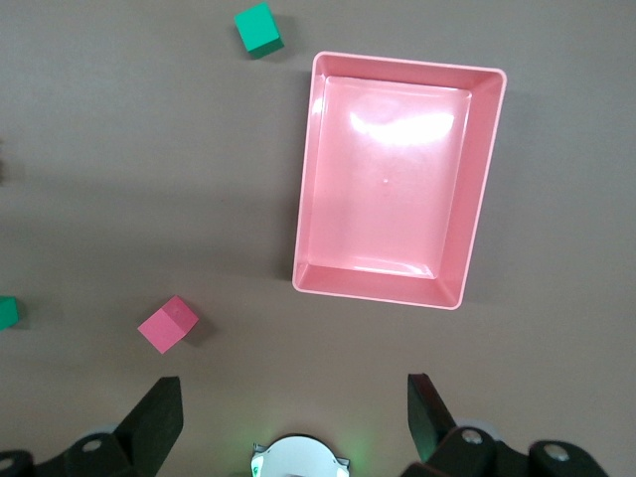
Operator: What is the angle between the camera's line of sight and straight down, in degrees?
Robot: 14°.
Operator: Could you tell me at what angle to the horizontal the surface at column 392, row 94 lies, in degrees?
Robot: 1°.
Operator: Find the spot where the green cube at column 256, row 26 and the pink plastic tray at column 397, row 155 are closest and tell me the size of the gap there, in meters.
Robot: 0.061m.
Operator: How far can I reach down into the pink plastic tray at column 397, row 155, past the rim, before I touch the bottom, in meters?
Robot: 0.090m.
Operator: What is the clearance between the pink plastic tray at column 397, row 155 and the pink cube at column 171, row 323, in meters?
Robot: 0.209m.
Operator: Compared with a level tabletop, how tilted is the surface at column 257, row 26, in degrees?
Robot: 1°.
